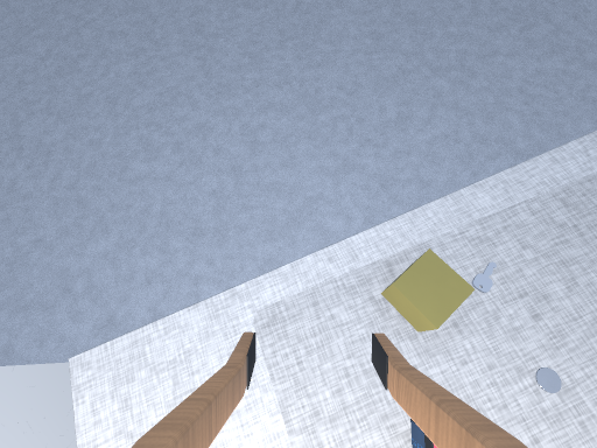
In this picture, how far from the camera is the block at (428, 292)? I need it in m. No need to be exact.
The depth of the block at (428, 292) is 0.3 m.

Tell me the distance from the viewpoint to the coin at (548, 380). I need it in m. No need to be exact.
By my estimate, the coin at (548, 380) is 0.3 m from the camera.

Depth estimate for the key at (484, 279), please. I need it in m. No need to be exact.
The camera depth at the key at (484, 279) is 0.3 m.

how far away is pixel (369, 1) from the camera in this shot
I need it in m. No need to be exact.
The distance from the camera to pixel (369, 1) is 2.0 m.

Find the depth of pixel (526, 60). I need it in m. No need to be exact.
The camera depth at pixel (526, 60) is 1.7 m.

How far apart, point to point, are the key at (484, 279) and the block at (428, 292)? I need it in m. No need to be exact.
As the crow flies, the key at (484, 279) to the block at (428, 292) is 0.1 m.

